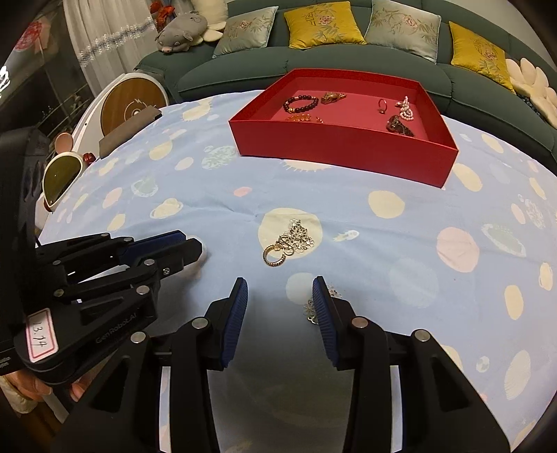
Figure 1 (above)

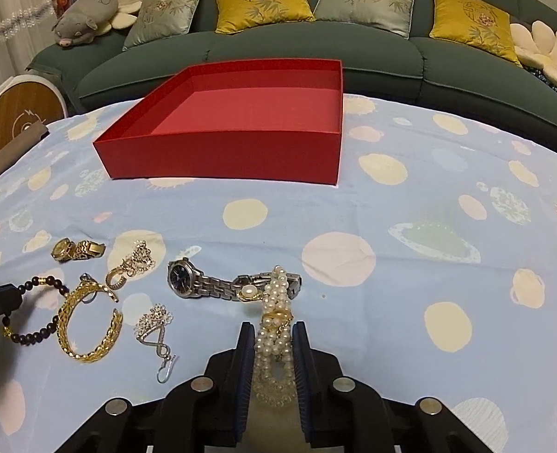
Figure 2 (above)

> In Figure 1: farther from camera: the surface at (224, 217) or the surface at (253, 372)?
the surface at (224, 217)
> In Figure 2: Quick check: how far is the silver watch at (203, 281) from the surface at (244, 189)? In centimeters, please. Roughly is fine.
10 cm
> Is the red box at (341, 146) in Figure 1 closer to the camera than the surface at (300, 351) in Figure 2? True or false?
false
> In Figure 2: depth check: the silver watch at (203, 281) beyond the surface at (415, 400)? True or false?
true
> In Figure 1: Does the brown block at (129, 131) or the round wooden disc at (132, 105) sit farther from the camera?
the round wooden disc
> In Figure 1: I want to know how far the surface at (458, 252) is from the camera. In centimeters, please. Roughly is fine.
13 cm
